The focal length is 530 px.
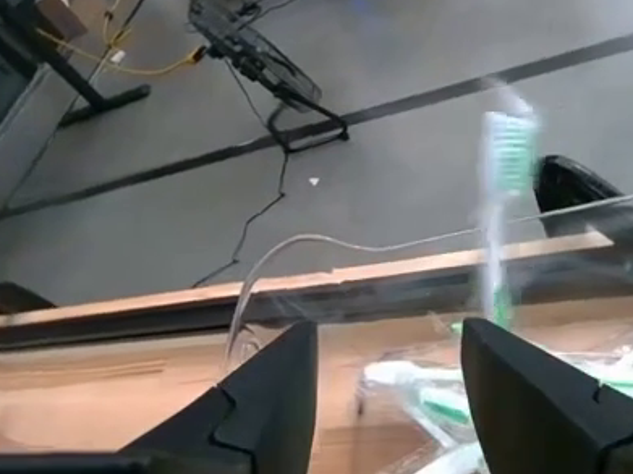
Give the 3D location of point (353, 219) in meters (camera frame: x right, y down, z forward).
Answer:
(0.121, -0.056, 1.661)

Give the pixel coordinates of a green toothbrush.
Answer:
[507,156]

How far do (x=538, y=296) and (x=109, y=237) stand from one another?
2.252m

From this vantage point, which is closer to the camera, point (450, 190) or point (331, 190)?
point (450, 190)

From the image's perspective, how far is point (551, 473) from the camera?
6.7 cm

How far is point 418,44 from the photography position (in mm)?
2089

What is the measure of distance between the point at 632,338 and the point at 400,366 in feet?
0.366

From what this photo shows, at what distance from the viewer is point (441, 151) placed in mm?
1650

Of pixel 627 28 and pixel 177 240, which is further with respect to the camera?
pixel 177 240

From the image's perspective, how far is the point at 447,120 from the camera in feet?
5.639

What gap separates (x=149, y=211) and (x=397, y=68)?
1177 mm

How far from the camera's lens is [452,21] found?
207.8cm

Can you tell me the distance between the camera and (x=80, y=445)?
39.8 cm

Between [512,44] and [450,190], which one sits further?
[512,44]

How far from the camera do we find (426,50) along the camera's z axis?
2040 mm

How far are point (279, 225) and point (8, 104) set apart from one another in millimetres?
2813

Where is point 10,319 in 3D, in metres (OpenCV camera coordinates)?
(-0.301, 0.082, 0.533)

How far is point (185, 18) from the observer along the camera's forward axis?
3.348m
